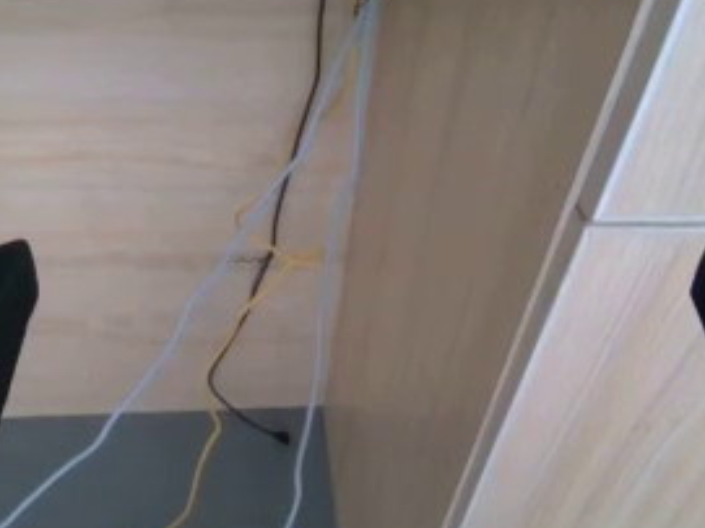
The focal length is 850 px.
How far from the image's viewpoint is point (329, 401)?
1208 mm

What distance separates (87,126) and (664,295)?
652 mm

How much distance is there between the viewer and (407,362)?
0.779m

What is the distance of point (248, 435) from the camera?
1.238 meters

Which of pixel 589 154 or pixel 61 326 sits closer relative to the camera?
pixel 589 154

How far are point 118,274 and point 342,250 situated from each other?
280mm

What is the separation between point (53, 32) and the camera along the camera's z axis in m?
0.850

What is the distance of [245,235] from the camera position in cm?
105.2

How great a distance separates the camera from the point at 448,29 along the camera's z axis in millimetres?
648

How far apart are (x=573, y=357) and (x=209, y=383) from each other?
801 millimetres

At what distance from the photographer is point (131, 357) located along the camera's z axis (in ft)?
3.867

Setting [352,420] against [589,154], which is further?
[352,420]

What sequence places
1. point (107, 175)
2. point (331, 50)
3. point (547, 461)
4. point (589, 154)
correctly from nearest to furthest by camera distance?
point (589, 154), point (547, 461), point (331, 50), point (107, 175)

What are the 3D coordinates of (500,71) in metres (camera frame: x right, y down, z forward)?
(0.092, -0.116, 0.548)

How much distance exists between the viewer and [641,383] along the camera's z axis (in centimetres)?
54.2

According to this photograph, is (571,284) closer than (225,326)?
Yes

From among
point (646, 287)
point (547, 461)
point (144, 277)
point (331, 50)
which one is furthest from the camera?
point (144, 277)

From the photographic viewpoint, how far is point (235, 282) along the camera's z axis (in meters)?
1.105

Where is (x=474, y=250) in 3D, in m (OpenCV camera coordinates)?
(0.084, -0.006, 0.596)

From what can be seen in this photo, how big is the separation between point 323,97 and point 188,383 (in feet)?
1.679

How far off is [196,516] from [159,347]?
0.767ft

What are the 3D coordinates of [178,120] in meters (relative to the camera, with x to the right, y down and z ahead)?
(-0.185, -0.149, 0.933)

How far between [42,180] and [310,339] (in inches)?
16.41
